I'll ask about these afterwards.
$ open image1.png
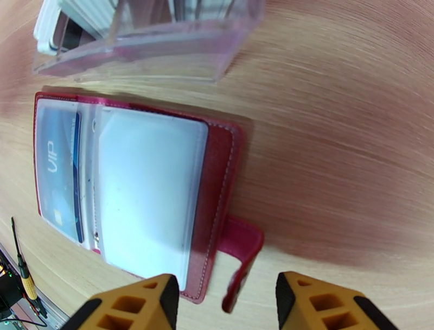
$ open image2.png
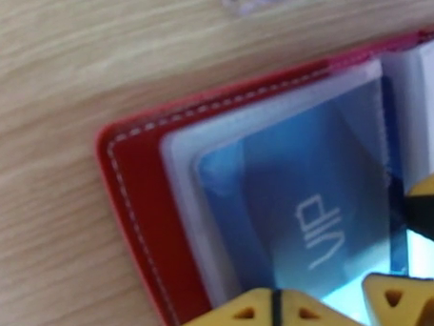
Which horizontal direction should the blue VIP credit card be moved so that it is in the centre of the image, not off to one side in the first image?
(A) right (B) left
A
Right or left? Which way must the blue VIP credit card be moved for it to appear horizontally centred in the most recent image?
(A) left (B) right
A
